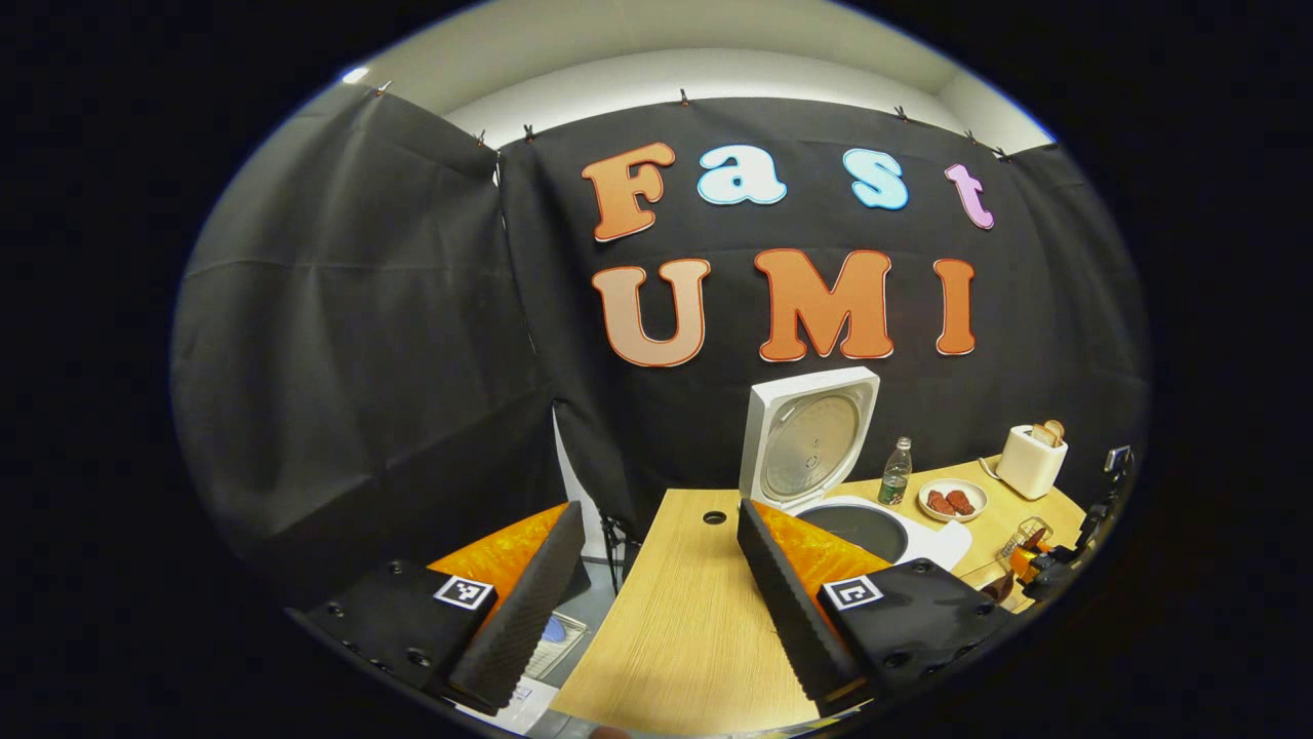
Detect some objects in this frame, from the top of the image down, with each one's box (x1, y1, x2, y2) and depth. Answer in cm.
1. orange letter: [582, 142, 675, 242], 78.5 cm
2. blue letter: [698, 145, 787, 205], 69.3 cm
3. blue letter: [843, 149, 909, 209], 59.4 cm
4. orange letter: [755, 248, 893, 361], 72.9 cm
5. orange letter: [592, 259, 711, 366], 87.4 cm
6. clear plastic bottle: [877, 437, 912, 506], 52.2 cm

